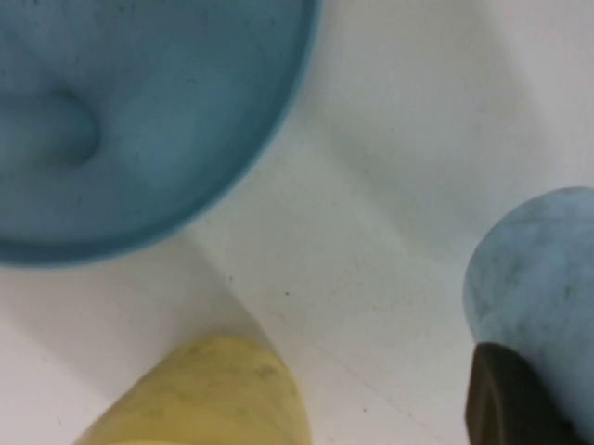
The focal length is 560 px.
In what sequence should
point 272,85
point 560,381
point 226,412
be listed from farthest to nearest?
1. point 272,85
2. point 226,412
3. point 560,381

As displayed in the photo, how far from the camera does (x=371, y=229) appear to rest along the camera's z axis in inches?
8.13

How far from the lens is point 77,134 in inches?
7.18

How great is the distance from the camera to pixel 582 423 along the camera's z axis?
0.301 ft

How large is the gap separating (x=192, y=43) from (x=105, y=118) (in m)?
0.040

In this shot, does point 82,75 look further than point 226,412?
Yes

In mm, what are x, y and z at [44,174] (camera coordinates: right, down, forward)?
(-89, -21, 202)

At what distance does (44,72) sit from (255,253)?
9.7 cm

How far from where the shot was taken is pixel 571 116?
7.88 inches

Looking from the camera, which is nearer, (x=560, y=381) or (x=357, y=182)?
(x=560, y=381)

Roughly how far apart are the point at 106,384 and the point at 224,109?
0.113m

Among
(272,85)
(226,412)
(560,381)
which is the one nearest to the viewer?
(560,381)

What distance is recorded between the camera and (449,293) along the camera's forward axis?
21.0 cm

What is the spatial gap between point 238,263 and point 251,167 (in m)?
0.037

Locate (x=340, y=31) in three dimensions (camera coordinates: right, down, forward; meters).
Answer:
(0.016, -0.071, 0.196)

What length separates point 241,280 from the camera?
0.210 m

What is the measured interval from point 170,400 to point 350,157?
10.7cm

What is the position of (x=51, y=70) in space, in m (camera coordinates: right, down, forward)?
(-0.084, -0.057, 0.197)

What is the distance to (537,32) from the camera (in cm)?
19.7

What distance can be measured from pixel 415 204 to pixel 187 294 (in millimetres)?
90

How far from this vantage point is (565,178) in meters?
0.203

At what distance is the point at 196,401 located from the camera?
14.1 centimetres
